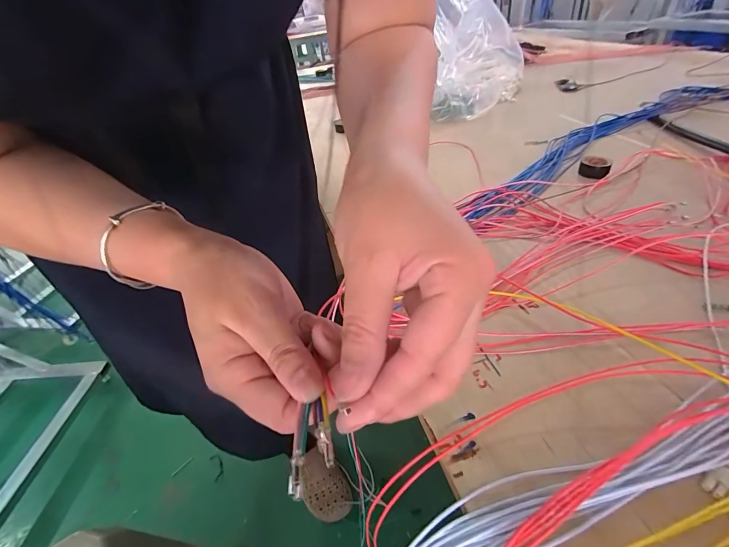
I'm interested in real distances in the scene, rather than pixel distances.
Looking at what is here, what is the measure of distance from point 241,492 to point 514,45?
1.320m

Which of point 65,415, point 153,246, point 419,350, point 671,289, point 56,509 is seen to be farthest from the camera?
point 65,415

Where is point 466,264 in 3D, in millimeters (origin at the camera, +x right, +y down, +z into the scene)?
(41, -4, 140)

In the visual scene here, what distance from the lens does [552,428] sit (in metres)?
0.241

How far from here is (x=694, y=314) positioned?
0.316m

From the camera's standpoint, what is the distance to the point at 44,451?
102.4cm

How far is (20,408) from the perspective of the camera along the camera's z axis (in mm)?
1179

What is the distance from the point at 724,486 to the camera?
0.200 meters

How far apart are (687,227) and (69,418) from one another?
156.0 cm

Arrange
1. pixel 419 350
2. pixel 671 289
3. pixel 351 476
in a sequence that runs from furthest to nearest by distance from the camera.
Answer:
pixel 351 476 > pixel 671 289 > pixel 419 350

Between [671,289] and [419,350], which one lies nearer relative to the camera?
[419,350]

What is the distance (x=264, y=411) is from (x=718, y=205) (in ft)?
1.833

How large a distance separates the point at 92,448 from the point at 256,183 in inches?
46.41

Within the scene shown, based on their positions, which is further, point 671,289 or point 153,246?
point 671,289

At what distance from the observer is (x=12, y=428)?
1.138 meters

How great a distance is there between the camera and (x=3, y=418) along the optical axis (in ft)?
3.801

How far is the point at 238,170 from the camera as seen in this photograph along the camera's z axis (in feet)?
1.303

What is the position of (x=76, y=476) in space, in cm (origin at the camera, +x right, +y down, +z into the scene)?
(-84.2, 59.3, 102.5)

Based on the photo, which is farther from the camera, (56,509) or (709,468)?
(56,509)

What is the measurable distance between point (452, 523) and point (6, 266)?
1.788m

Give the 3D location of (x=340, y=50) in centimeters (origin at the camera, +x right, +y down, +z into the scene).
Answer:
(-2.0, -18.6, 29.2)

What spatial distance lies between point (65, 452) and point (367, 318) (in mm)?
1366

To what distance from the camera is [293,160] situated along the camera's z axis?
469mm
